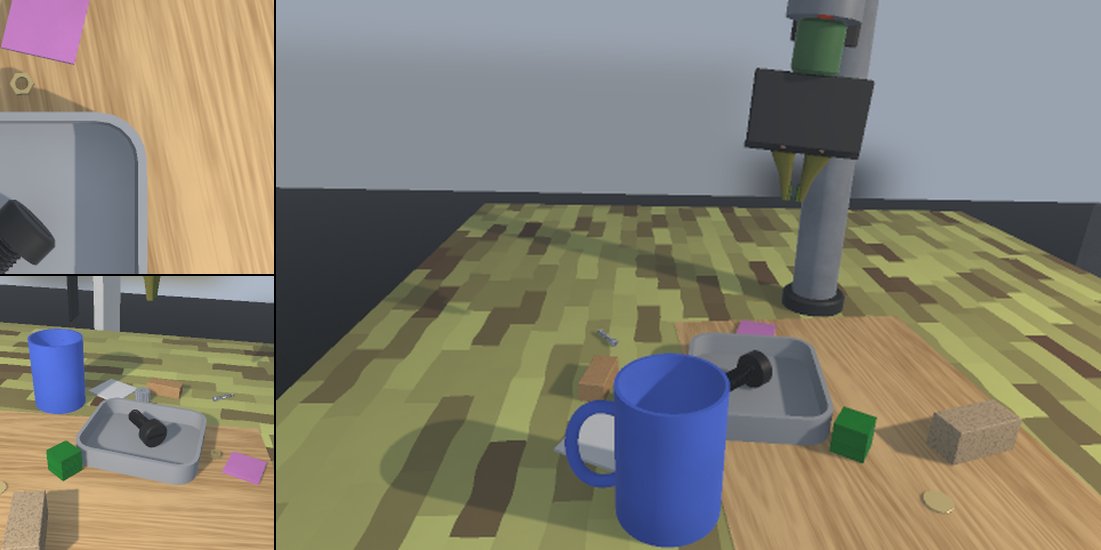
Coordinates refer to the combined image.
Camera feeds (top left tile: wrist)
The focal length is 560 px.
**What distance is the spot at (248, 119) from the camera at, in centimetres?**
35.3 centimetres

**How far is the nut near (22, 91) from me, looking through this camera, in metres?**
0.335 metres

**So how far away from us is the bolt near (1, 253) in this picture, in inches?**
12.2 inches

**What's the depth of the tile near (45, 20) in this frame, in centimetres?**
34.0 centimetres

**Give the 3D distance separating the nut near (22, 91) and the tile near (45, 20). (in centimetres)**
4.6 centimetres

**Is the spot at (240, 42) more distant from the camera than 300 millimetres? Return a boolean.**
true

